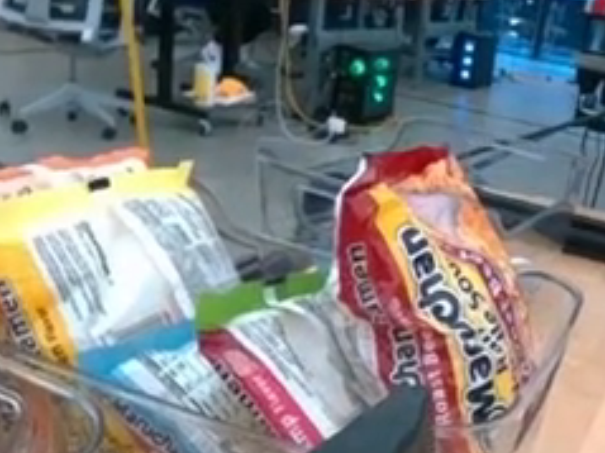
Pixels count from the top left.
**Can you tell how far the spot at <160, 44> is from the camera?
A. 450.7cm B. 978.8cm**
A

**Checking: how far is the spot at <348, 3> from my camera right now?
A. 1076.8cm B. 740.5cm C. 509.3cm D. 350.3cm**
C

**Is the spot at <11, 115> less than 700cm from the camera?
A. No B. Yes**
B

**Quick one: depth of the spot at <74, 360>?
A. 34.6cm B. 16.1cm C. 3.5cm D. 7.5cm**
A

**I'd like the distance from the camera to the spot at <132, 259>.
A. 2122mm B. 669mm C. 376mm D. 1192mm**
C

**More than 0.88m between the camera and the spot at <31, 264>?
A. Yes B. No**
B

